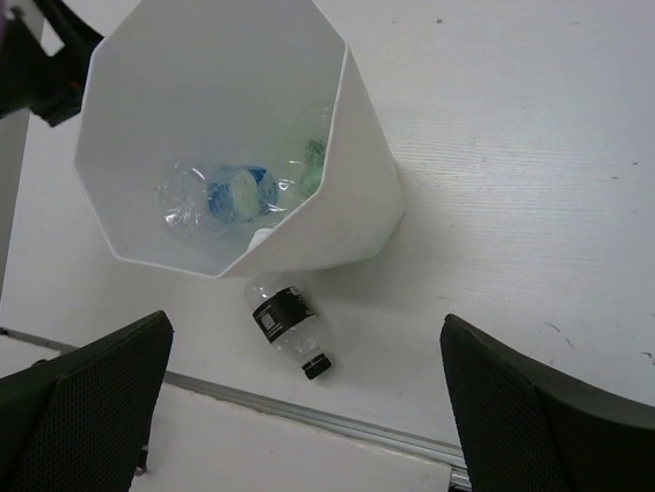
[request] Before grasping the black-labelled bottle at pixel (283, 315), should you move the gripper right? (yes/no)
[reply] No.
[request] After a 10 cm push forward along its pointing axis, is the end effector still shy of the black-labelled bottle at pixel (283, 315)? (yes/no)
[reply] Yes.
